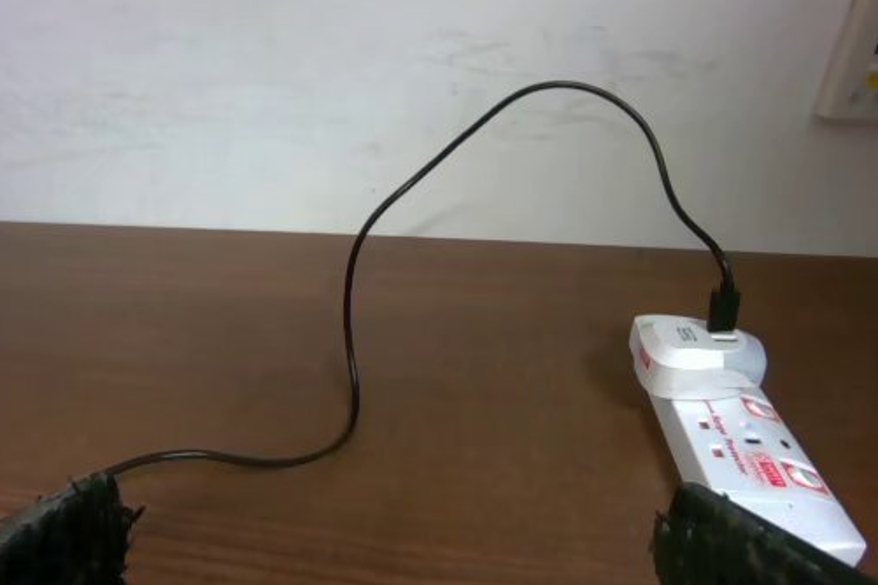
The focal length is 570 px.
If this photo were mirrored horizontally, on which side of the gripper would the socket seen at [738, 429] appear, right or left?
Answer: Left.
Which way should the gripper move sideways to back away from the white charger plug seen at [687, 349], right or left, from the camera's view?
Answer: Left.
With 12 o'clock as straight ahead, which is closer to the direction of the white charger plug seen at [687, 349] for a viewer in front of the camera looking back at it: 3 o'clock or 9 o'clock?
Answer: 9 o'clock.
